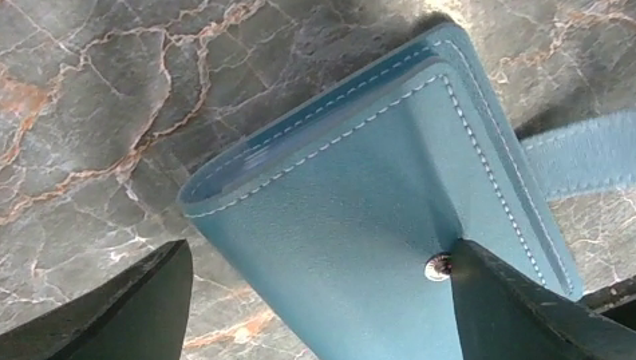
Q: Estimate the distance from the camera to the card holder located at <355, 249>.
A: 14.1 cm
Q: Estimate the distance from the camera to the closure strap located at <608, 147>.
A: 14.9 cm
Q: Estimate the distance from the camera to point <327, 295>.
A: 14.6 cm
